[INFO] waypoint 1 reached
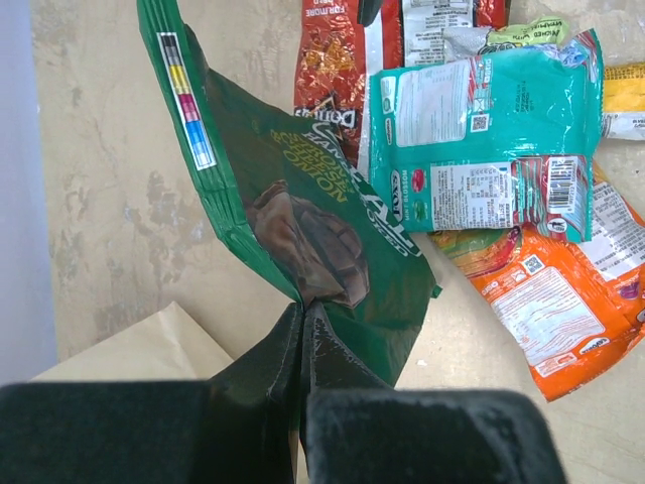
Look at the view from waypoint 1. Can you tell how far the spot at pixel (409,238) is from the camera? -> Approximately 31.4 centimeters.
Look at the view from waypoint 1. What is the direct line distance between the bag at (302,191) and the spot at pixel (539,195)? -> Approximately 16.1 centimeters.
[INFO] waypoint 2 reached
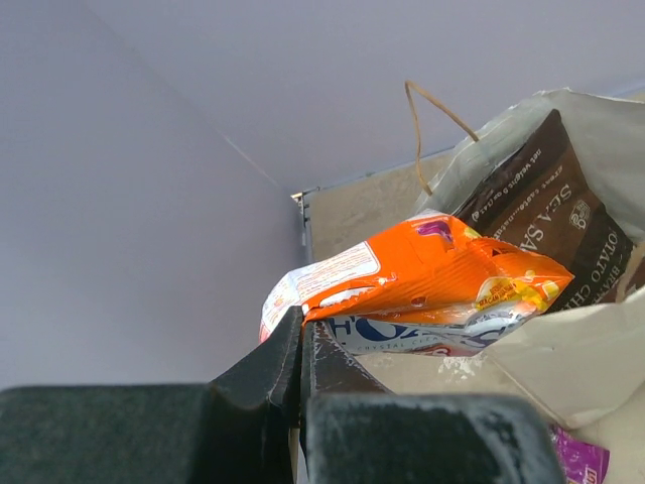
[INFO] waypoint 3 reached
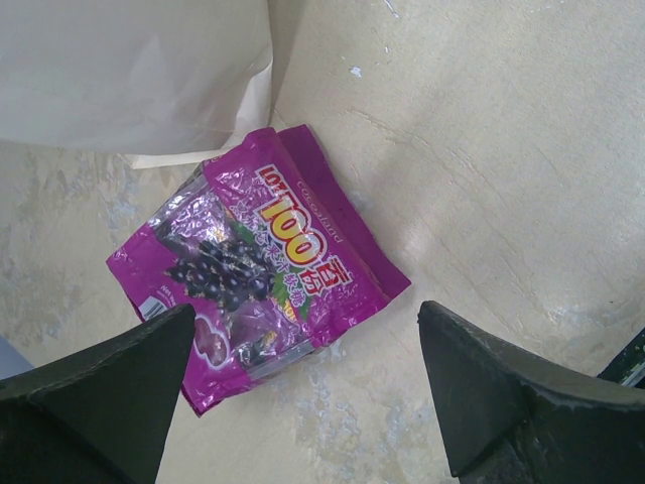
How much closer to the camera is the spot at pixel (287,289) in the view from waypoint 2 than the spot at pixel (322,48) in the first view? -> 20.1 centimeters.
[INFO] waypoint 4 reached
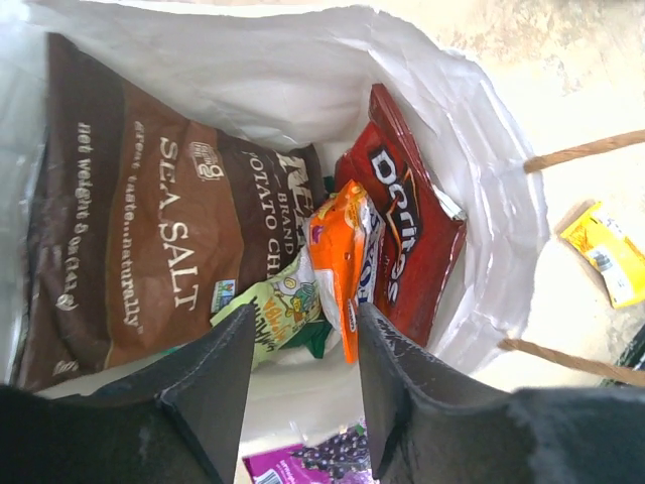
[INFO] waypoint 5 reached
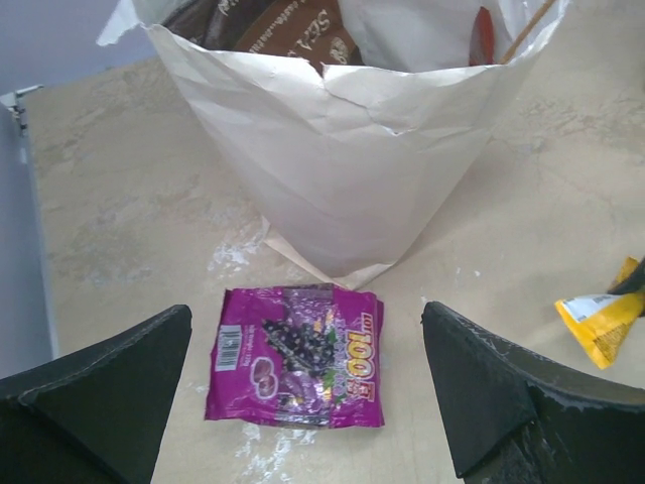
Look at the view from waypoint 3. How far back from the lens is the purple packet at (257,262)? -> Approximately 23.8 centimeters.
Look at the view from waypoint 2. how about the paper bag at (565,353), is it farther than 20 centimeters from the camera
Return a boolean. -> True
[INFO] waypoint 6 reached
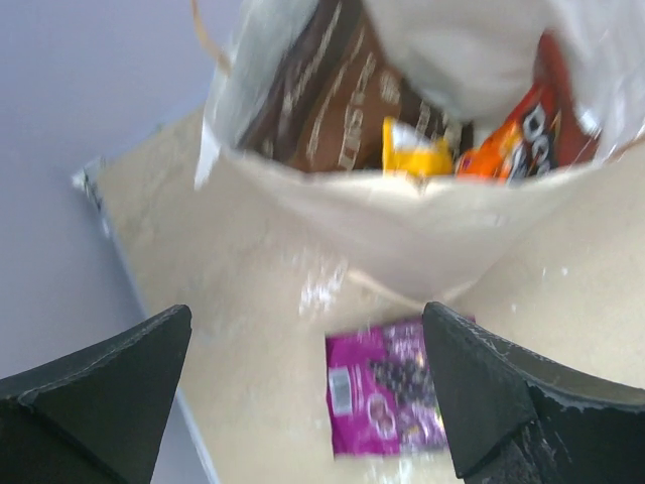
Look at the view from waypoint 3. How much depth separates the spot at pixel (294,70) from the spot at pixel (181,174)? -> Approximately 4.4 centimeters.
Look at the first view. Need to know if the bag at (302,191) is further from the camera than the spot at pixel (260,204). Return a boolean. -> True
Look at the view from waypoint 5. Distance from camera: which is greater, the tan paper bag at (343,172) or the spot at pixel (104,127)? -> The spot at pixel (104,127).
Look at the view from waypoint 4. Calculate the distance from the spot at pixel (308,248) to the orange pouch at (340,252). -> Approximately 4.6 centimeters.
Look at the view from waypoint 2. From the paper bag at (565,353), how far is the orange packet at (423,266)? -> Approximately 23.4 centimeters.
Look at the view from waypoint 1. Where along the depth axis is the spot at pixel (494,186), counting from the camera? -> Approximately 27.2 centimeters.
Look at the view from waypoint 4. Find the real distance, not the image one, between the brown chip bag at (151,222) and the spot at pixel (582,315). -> Approximately 47.4 centimeters.
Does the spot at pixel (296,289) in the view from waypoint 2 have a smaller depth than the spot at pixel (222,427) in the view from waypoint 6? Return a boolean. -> True
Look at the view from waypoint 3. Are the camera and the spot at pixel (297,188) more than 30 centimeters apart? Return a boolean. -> False
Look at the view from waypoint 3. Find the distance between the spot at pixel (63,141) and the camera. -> Approximately 19.2 centimeters.
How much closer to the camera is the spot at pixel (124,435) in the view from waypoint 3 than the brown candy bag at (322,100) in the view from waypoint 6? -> 22.7 centimeters.
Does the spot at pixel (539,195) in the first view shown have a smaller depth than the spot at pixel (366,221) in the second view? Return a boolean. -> True
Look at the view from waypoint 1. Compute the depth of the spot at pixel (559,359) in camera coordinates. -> Approximately 28.7 centimeters.
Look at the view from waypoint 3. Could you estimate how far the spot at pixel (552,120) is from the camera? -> Approximately 22.1 centimeters.
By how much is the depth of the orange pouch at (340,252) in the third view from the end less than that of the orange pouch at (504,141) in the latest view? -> 6.9 centimeters.
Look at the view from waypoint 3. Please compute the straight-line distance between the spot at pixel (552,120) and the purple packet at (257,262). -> Approximately 18.9 centimeters.
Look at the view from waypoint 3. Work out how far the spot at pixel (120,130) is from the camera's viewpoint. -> Approximately 20.9 centimeters.
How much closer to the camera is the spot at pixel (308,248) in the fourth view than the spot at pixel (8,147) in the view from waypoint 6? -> 19.7 centimeters.
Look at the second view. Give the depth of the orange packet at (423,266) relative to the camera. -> Approximately 13.2 centimeters.
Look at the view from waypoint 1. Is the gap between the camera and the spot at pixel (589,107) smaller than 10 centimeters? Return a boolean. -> False
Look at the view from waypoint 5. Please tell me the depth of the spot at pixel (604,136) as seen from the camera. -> Approximately 51.3 centimeters.
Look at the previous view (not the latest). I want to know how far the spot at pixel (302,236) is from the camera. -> Approximately 37.9 centimeters.
